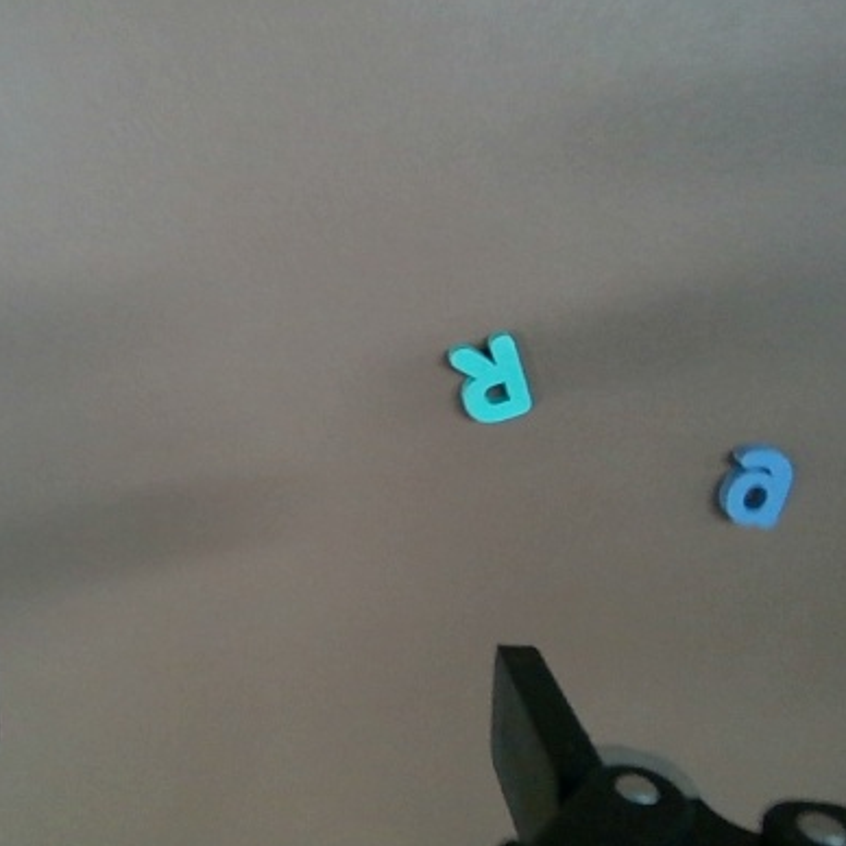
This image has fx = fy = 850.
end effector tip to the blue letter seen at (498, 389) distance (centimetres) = 21
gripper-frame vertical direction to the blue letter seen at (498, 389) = up
